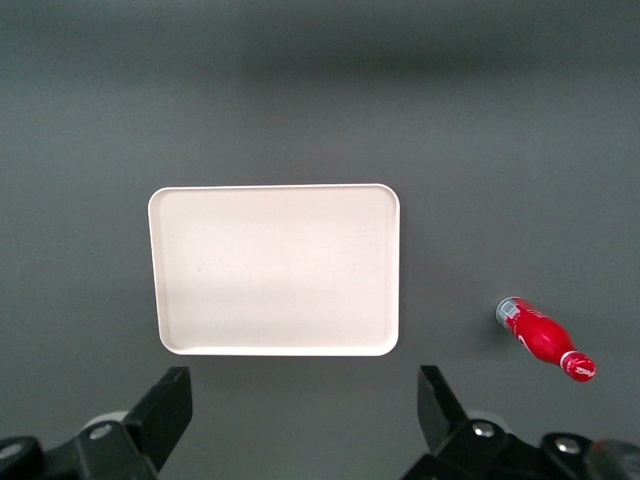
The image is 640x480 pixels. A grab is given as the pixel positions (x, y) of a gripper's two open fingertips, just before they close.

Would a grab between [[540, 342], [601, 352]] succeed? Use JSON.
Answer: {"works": true}

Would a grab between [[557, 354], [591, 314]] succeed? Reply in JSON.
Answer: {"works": false, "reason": "finger_hits_object"}

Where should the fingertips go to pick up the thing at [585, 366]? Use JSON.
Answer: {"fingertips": [[550, 372], [579, 339]]}

